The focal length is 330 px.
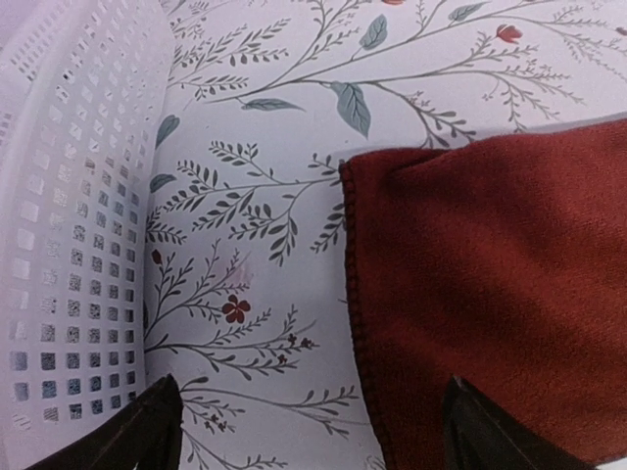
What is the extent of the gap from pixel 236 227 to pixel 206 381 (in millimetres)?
78

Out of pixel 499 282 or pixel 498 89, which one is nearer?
pixel 499 282

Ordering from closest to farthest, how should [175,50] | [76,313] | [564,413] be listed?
[564,413], [76,313], [175,50]

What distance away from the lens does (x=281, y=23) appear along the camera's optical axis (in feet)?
0.64

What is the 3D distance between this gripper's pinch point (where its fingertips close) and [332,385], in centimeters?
3.6

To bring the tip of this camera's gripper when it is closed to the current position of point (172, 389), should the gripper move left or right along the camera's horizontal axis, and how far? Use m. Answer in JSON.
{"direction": "left", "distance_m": 0.043}

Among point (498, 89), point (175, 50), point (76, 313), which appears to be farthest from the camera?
point (175, 50)

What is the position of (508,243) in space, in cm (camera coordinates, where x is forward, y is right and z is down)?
(10.7, 7.2, 0.5)

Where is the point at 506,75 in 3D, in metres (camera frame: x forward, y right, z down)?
(0.132, 0.095, -0.075)

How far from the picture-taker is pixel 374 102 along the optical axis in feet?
0.50

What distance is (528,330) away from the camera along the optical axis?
0.10 metres

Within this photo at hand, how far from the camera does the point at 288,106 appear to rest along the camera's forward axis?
17.1 centimetres

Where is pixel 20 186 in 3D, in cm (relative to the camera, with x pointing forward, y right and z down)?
(8.2, -9.7, -1.5)

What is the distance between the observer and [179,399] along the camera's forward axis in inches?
3.73

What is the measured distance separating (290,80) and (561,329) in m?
0.18

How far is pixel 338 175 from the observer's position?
0.15 meters

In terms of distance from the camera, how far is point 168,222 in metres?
0.18

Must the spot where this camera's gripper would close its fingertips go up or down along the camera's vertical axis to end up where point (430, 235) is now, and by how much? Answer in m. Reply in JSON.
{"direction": "up", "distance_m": 0.050}

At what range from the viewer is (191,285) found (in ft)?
0.54

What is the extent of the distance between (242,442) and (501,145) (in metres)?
0.17

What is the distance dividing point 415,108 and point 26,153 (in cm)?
16.2

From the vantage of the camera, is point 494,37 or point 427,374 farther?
point 494,37

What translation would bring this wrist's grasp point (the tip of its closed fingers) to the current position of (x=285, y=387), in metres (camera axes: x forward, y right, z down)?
(0.040, -0.011, 0.016)

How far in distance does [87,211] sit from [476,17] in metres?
0.22

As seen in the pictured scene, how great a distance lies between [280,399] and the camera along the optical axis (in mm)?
133

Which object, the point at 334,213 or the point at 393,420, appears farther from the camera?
the point at 334,213

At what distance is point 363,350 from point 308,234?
56 mm
